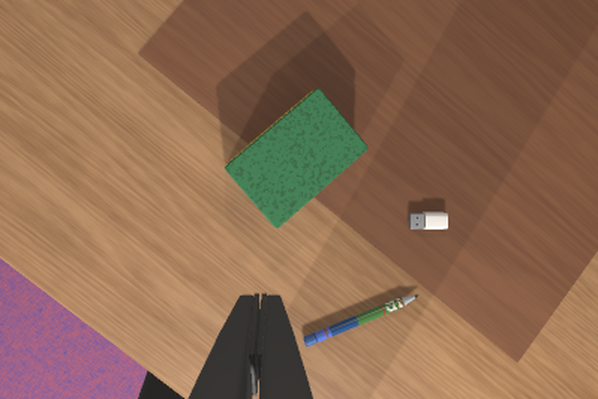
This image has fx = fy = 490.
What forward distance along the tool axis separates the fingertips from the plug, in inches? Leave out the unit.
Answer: 9.0
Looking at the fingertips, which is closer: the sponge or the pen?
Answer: sponge
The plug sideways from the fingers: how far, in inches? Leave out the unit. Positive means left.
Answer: -4.9
